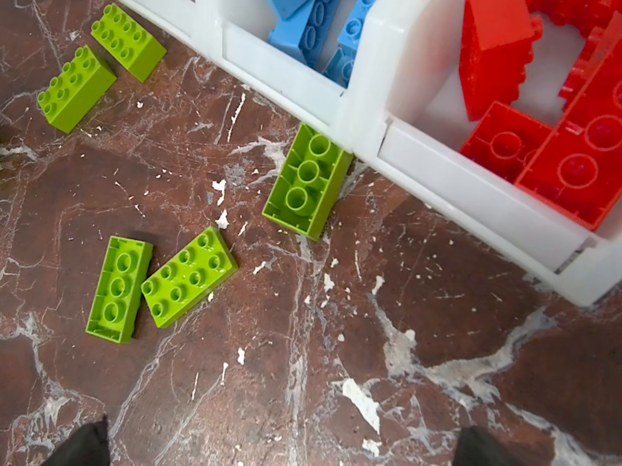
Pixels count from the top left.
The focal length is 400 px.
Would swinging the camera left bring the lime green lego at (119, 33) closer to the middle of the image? Yes
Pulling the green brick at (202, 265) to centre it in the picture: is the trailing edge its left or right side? Left
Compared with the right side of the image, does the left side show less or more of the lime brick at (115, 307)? More
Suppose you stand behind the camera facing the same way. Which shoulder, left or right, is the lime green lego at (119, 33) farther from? Right
